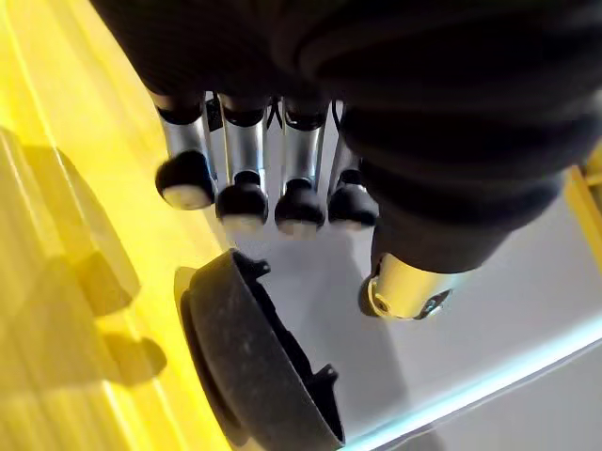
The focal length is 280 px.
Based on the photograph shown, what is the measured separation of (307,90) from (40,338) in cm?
10.9

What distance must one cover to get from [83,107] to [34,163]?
63 mm

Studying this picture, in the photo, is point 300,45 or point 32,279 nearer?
point 300,45

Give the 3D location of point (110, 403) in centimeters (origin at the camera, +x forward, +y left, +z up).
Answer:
(8.9, 6.1, -5.2)

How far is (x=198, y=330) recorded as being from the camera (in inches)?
5.52

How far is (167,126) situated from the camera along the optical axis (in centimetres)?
10.1

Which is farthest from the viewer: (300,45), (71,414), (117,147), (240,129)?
(117,147)

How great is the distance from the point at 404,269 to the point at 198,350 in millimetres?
108

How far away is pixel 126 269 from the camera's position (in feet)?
0.435

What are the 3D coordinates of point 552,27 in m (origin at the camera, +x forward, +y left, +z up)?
(0.038, -0.033, 0.028)

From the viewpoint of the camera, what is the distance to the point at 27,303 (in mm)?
90

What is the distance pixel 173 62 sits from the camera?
6.5 cm

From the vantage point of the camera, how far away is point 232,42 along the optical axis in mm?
60

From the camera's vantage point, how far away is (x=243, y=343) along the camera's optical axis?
5.46 inches

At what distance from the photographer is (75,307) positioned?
0.097 m

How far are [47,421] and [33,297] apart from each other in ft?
0.123

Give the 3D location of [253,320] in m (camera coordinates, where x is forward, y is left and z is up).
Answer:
(0.140, 0.027, -0.042)

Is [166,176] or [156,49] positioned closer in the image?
[156,49]

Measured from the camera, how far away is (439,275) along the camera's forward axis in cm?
8.6

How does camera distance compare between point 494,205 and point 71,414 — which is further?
point 71,414

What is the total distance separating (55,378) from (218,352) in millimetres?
62

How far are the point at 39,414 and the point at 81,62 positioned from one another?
0.187 m

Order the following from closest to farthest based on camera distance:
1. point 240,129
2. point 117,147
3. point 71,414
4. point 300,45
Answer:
point 300,45 < point 71,414 < point 240,129 < point 117,147
